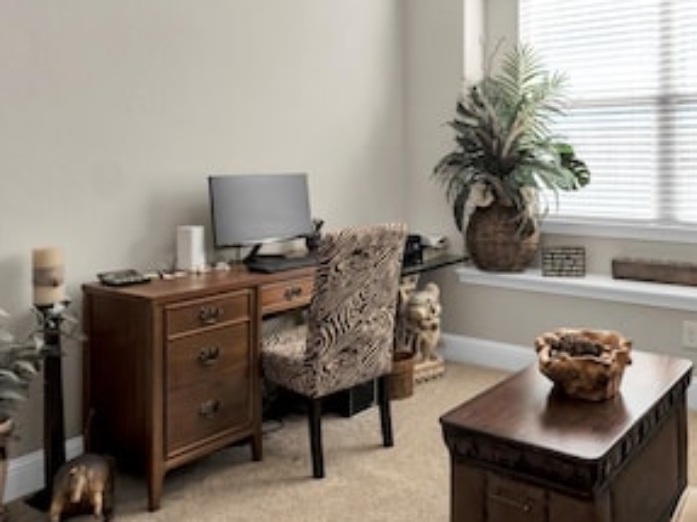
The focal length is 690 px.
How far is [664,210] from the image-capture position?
3.63 meters

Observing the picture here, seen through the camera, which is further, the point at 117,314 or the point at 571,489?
the point at 117,314

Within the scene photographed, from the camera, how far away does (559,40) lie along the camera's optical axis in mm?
4009

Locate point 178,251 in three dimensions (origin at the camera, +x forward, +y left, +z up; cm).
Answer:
(332, 71, 5)

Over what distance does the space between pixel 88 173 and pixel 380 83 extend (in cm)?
189

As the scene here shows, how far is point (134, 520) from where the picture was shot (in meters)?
2.65

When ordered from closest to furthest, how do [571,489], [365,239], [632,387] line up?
[571,489] → [632,387] → [365,239]

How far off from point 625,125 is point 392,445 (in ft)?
7.31

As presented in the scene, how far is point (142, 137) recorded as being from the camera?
128 inches

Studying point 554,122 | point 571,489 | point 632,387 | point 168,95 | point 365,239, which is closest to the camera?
point 571,489

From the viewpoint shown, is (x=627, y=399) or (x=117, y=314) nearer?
(x=627, y=399)

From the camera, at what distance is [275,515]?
2580 millimetres

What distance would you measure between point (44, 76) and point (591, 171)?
109 inches

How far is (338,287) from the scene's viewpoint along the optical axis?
276 cm

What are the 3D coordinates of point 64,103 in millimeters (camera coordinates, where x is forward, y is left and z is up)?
(3022, 1073, 631)

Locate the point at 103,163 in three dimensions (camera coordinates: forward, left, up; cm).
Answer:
(315, 97, 41)

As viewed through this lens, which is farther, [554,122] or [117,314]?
[554,122]

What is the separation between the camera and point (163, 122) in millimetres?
3323

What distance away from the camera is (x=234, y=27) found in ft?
11.6

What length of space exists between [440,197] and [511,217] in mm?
596

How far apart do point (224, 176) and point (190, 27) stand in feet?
2.26

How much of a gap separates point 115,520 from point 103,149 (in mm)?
1459

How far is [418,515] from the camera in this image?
247 centimetres
